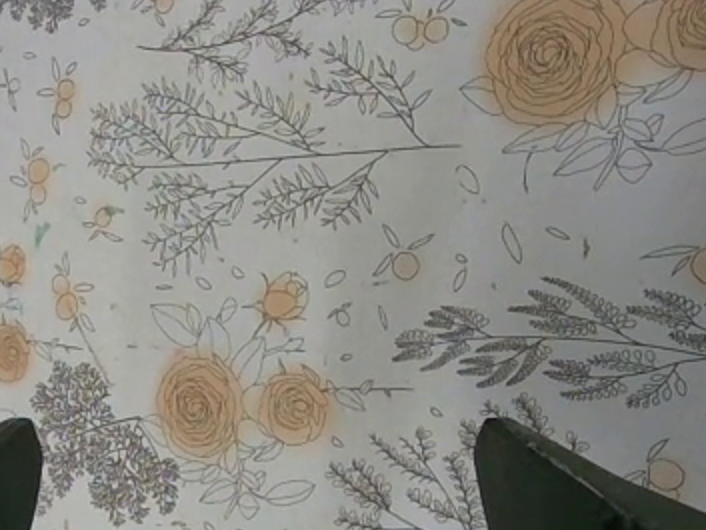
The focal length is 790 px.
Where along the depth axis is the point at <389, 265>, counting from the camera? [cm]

Approx. 26.5 cm.

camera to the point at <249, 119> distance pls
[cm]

Approx. 28.9 cm.

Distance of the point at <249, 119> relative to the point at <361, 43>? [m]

Approx. 0.048 m.

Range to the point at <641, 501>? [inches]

Approx. 4.0 in.

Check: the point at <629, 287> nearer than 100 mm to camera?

No.

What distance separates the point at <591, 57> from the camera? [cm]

Approx. 24.3 cm.

